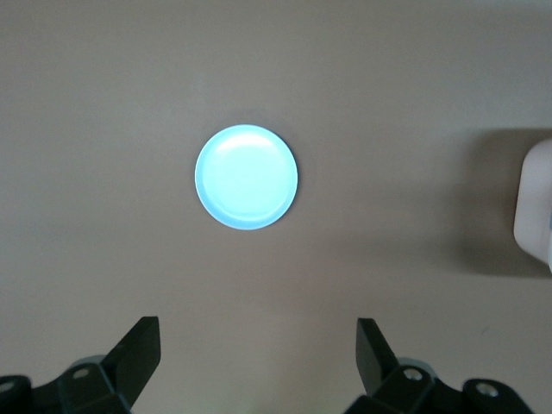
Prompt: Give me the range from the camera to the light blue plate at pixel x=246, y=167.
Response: The light blue plate at pixel x=246, y=167 sits about 60.3 centimeters away.

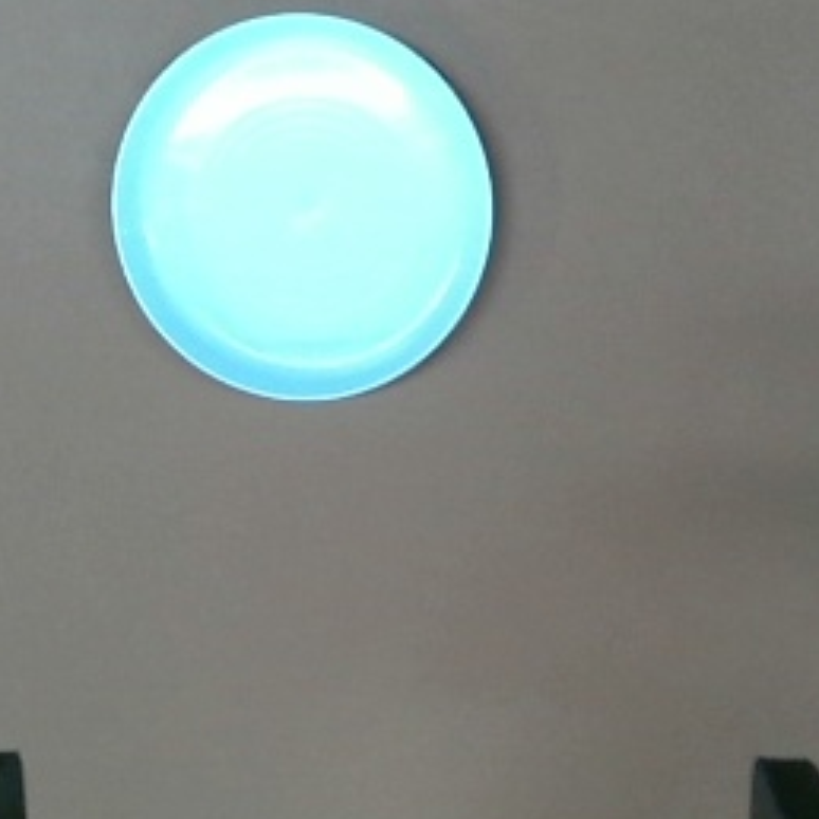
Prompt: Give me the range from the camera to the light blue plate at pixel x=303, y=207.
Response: The light blue plate at pixel x=303, y=207 sits about 60.3 centimeters away.

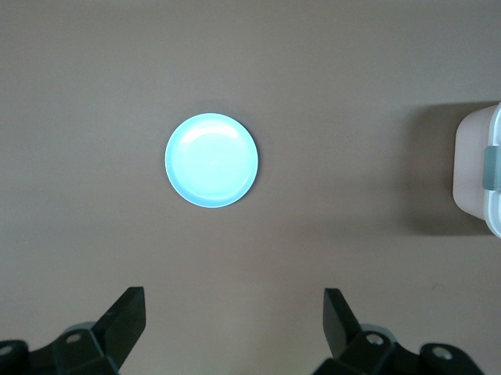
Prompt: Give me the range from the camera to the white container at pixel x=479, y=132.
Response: The white container at pixel x=479, y=132 sits about 48.3 centimeters away.

